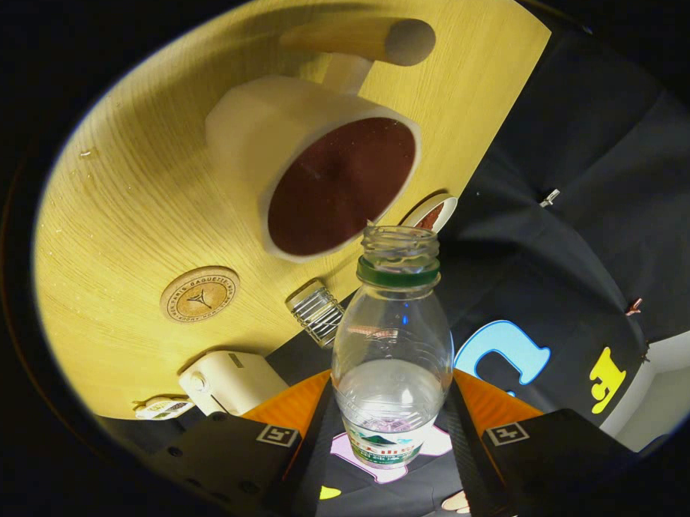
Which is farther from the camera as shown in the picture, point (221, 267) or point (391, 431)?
point (221, 267)

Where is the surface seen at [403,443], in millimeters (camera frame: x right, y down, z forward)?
(25, 117, 95)

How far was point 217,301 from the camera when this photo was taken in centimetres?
25.7

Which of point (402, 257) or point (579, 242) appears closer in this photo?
point (402, 257)

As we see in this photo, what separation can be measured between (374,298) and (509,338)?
29.03 inches

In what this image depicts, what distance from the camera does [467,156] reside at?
468 millimetres

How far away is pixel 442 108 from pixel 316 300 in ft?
1.275

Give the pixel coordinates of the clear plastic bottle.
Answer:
[392, 349]

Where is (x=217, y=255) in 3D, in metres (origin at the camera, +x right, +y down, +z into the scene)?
(-0.126, -0.005, 0.219)

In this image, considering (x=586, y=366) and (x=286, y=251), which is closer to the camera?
(x=286, y=251)

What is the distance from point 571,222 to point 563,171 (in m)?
0.245

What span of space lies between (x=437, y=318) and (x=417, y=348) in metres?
0.017

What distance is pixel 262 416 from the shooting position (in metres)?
0.082

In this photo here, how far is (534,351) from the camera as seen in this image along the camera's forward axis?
0.557 meters

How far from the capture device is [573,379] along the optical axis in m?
0.478

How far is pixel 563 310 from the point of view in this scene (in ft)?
1.999

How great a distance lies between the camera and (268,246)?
8.6 centimetres

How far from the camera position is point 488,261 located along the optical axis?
72.5 centimetres

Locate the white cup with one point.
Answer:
(327, 177)
